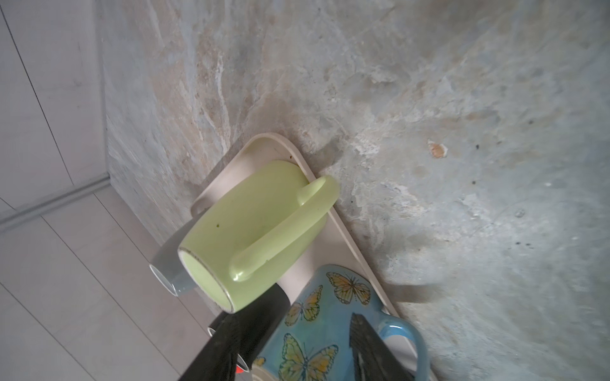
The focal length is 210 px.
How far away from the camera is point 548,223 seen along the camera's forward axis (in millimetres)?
113

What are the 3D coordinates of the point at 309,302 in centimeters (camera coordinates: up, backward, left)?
(-8.4, -19.9, -1.5)

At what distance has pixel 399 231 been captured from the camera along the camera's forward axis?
0.166m

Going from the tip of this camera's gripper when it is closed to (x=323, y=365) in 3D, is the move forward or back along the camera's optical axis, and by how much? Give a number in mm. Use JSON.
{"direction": "forward", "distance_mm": 62}

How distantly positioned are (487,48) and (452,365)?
243mm

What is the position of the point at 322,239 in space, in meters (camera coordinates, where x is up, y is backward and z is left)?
(-0.033, -0.220, -0.029)

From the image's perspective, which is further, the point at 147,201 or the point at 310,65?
the point at 147,201

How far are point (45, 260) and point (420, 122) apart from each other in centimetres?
88.4

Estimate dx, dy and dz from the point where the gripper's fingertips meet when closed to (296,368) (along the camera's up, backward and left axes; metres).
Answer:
(-0.059, -0.060, -0.003)

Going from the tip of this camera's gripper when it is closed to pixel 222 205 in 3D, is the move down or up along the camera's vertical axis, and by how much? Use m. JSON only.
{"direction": "up", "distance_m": 0.051}

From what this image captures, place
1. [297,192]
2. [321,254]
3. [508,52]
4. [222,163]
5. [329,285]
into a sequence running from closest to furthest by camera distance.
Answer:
[508,52] < [297,192] < [329,285] < [321,254] < [222,163]

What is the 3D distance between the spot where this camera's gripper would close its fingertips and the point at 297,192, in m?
0.093

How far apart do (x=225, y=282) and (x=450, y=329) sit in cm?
19.4

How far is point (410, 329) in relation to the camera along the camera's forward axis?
174 mm

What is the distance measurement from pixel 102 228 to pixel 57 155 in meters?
0.261

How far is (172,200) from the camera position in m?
0.418

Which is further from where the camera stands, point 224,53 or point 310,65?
point 224,53

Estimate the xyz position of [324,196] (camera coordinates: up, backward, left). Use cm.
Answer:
(0.5, -13.7, -1.9)

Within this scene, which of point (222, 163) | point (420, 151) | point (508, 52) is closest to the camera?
point (508, 52)

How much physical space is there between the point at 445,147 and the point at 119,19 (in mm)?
338

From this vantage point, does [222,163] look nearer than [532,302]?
No

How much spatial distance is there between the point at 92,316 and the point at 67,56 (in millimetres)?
621

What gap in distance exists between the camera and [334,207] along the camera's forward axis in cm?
19.2

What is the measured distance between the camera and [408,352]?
0.749ft

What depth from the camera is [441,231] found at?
5.83 inches

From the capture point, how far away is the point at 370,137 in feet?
0.473

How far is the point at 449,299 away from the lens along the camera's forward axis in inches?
6.73
